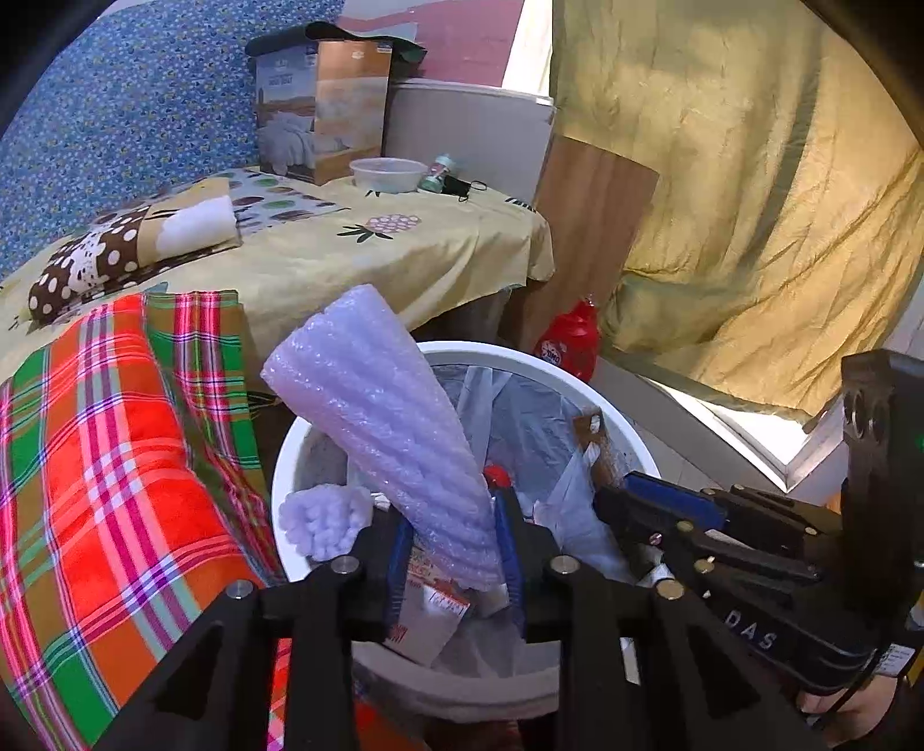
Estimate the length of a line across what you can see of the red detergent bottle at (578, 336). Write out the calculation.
Actual size ≈ 15.0 cm
Edge pixels: (551, 322), (599, 347)
Apparent size = √((599 − 551)² + (347 − 322)²) = 54 px
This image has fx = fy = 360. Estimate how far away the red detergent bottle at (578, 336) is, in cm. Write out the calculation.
Distance from the camera = focal length × actual size / apparent size = 360 × 15.0 / 54 = 100.0 cm
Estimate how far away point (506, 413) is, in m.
0.304
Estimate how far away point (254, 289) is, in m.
0.424
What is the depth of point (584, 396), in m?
0.262
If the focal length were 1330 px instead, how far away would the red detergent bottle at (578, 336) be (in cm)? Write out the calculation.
Distance from the camera = focal length × actual size / apparent size = 1330 × 15.0 / 54 = 369.4 cm
